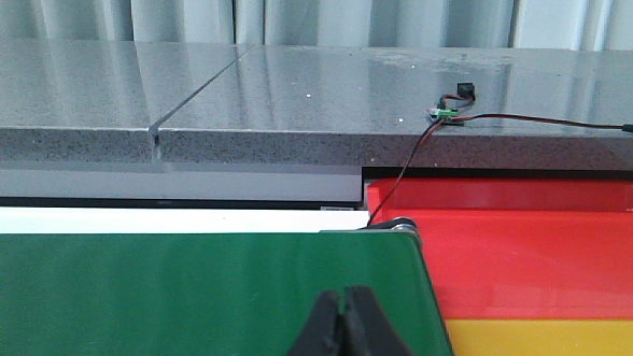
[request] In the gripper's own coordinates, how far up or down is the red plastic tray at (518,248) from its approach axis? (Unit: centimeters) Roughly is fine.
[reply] down 17
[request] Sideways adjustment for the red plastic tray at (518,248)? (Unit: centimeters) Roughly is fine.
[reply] right 17
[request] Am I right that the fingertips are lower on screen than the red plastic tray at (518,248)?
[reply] yes
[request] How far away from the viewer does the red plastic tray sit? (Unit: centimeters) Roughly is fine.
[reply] 52
